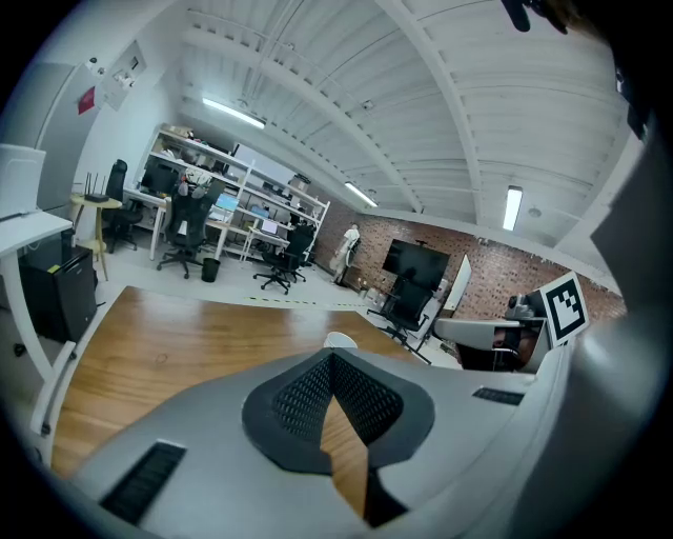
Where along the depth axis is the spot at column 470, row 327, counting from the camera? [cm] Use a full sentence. The range from the camera to the spot at column 470, row 327 is 13.6 cm.
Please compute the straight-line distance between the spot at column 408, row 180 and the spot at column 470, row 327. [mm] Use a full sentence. Measured point to point, the spot at column 408, row 180 and the spot at column 470, row 327 are 3645 mm apart.
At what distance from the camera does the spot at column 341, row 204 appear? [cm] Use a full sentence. From the lens, the spot at column 341, row 204 is about 606.6 cm away.
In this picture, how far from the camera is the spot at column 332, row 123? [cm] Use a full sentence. From the viewpoint of this photo, the spot at column 332, row 123 is 212.7 cm away.
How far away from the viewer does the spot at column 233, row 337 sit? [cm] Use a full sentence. The spot at column 233, row 337 appears at a camera distance of 33.8 cm.
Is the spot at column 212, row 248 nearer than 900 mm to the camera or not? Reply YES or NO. NO
